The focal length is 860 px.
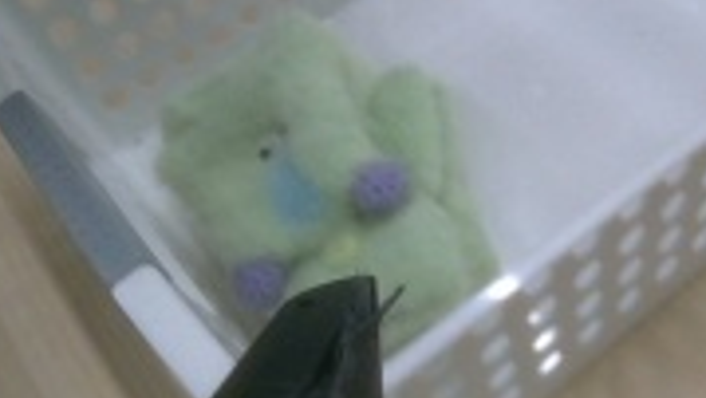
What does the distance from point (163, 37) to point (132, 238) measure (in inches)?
5.66

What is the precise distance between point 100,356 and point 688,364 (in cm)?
19.1

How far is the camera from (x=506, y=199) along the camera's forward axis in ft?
0.965

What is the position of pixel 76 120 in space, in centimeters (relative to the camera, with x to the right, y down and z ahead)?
(-8.9, -2.5, 31.3)

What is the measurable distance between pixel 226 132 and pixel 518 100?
0.108 metres

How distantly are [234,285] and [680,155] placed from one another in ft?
0.454

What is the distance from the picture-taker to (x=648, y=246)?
0.209 metres

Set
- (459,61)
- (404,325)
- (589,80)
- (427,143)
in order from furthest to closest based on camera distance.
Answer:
(459,61) > (589,80) > (427,143) > (404,325)

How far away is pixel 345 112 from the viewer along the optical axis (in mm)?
259

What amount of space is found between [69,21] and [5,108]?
0.073 metres

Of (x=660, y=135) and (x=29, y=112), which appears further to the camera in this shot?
(x=660, y=135)

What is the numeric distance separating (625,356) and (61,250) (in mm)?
207

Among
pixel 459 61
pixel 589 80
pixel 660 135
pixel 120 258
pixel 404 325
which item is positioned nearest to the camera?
pixel 120 258

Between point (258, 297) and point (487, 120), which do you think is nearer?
point (258, 297)

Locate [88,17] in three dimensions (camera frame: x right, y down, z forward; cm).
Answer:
(-8.7, -6.1, 32.2)

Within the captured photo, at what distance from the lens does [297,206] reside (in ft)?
0.852

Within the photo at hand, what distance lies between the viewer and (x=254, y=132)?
0.917ft

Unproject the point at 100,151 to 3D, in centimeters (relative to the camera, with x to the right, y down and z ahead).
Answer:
(-8.3, -1.5, 31.4)

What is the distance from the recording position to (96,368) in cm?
29.9

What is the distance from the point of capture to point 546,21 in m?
0.341

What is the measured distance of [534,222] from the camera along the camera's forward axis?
285 millimetres

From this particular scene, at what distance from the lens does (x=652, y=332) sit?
24.6 cm
